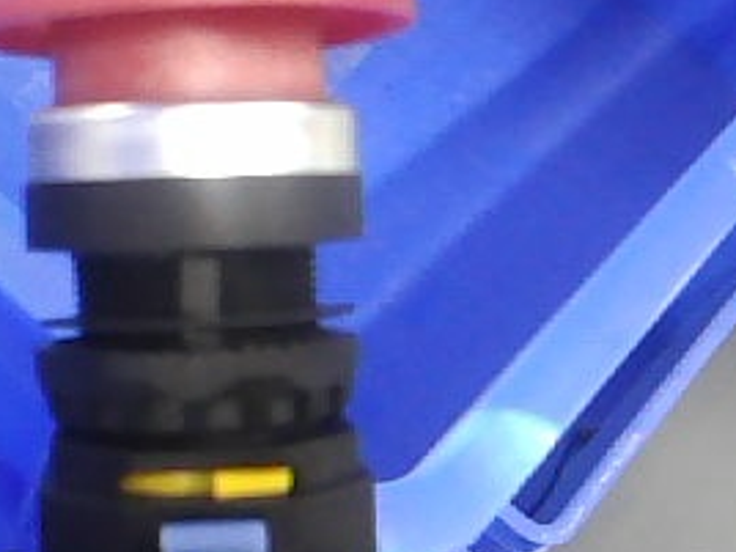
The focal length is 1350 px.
i need the depth for the point at <410, 259>
Reply in plain English. -> It's about 20.0 inches away.
What is the depth separation between the point at <341, 440> and the point at <633, 545>, the farther of the two? Reply in plain English. -> by 44.0 inches
Find the depth of the point at <344, 64>. Reply in plain English. -> I'd say 21.7 inches.
The point at <177, 210> is how far from the camera? Reply in plain English. -> Roughly 4.4 inches from the viewpoint.
Straight-line distance, the point at <410, 259> to the point at <633, 545>? Reply in plain English. -> About 31.6 inches, straight-line.
Depth to the point at <160, 273>, please. Reply in plain English. -> That's 4.5 inches.
